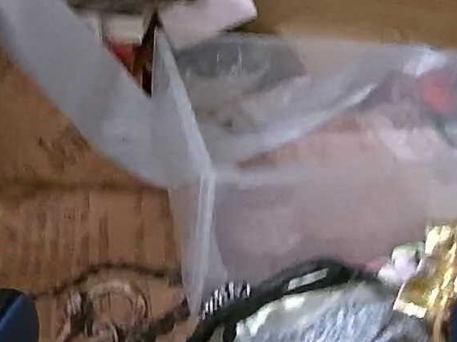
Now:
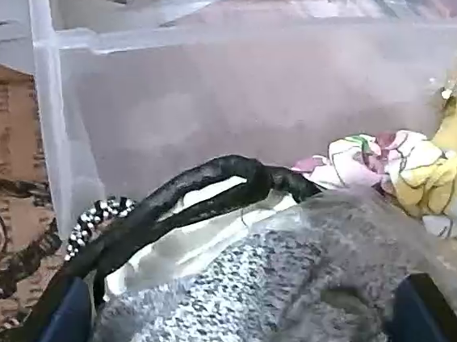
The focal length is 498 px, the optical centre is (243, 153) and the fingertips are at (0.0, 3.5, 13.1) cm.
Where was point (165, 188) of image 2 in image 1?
[276, 277]
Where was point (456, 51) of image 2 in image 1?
out of view
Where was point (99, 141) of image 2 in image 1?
[230, 244]
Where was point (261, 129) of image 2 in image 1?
[343, 240]
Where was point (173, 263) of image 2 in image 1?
[285, 319]
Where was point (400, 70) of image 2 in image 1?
[453, 192]
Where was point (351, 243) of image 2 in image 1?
[402, 315]
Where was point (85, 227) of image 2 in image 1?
[216, 299]
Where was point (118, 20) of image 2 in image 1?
[227, 145]
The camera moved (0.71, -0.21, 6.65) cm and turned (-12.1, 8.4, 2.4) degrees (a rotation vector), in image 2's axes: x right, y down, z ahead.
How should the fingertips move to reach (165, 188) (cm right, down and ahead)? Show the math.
Match in image 1: (276, 277)
Lens distortion: small
Without the rotation = (276, 277) rotated by (12.1, -8.4, -2.4) degrees = (206, 169)
Parallax in x = 206 - 165 = 41 px
Pixels from centre = 206 - 243 = -37 px
Depth = (focal length * move right - pixels from centre * move ahead) / parallax = (498 * 0.71 - (-37) * 6.65) / 41 = (353.58 - (-246.05)) / 41 = 599.63 / 41 = 14.6 cm
Right of the camera = (x - centre x) * depth / focal length = (165 - 243) * 14.6 / 498 = -2.3 cm
Down from the camera = (y - centre y) * depth / focal length = (188 - 153) * 14.6 / 498 = 1.0 cm
Offset = (right, down, depth) - fingertips = (-2.3, 1.0, 14.6) - (0.0, 3.5, 13.1) = (-2.3, -2.5, 1.5) cm
Is that point where the fingertips would close? no
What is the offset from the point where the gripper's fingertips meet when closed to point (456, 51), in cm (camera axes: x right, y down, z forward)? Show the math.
Match in image 1: out of view, so can't triangulate
Depth by eye ≈ 18.0 cm
Right of the camera ≈ 8.4 cm
Down from the camera ≈ -4.0 cm
Offset = (right, down, depth) - fingertips = (8.4, -4.0, 18.0) - (0.0, 3.5, 13.1) = (8.4, -7.5, 4.9) cm
Is that point where the fingertips would close? no
